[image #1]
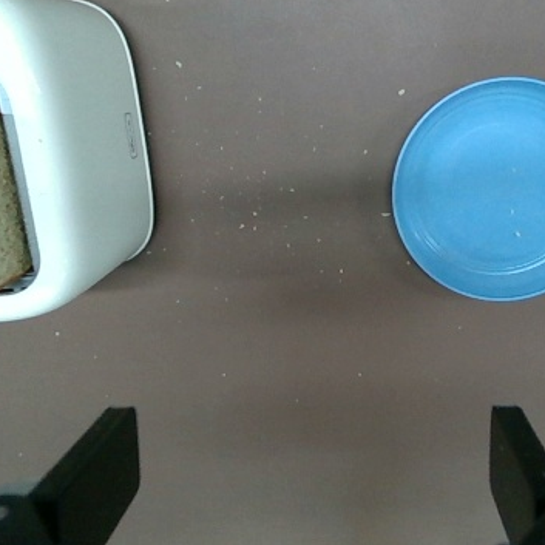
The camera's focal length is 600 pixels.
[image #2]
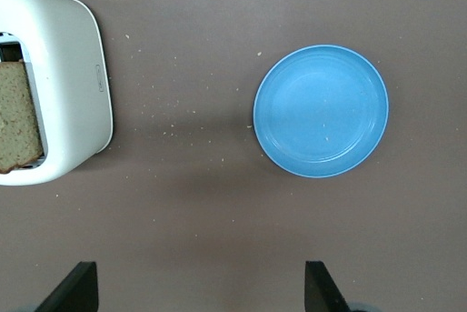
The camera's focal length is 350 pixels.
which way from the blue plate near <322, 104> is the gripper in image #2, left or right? left
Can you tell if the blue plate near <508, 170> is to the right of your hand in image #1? yes
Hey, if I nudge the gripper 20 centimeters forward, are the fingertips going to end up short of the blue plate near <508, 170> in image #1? yes
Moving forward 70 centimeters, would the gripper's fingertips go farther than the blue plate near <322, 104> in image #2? yes
